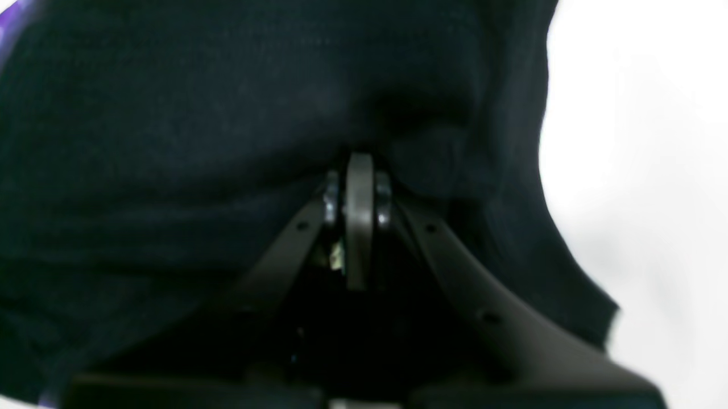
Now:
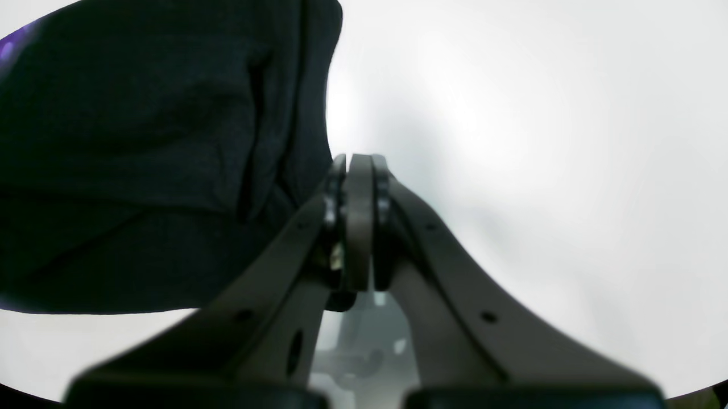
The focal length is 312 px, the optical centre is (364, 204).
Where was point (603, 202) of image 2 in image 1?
[651, 229]
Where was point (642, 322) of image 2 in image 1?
[699, 380]
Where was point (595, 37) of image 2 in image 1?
out of view
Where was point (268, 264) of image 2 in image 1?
on the gripper
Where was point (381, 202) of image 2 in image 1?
on the gripper
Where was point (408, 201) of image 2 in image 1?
on the gripper
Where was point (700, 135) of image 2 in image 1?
out of view
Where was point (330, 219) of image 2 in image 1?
on the gripper
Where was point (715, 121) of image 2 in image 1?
out of view
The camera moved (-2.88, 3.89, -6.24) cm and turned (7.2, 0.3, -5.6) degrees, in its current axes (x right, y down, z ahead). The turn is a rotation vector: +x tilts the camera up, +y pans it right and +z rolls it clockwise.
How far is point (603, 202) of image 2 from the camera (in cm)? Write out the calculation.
In image 1: (651, 229)
Lens distortion: small
Corrected for the turn = (651, 229) rotated by (-7.2, -0.3, 5.6) degrees = (649, 297)
Shift in y = 297 - 202 = 95 px
Pixels from centre = 297 - 204 = 93 px
Depth = (focal length · move down - pixels from centre · move ahead) / shift = (312 · 3.89 - 93 · (-6.24)) / 95 = (1213.68 - (-580.32)) / 95 = 1794 / 95 = 18.9 cm
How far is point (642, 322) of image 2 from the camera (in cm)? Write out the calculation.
In image 1: (699, 380)
Lens distortion: too large to triangulate
Depth ≈ 19.0 cm
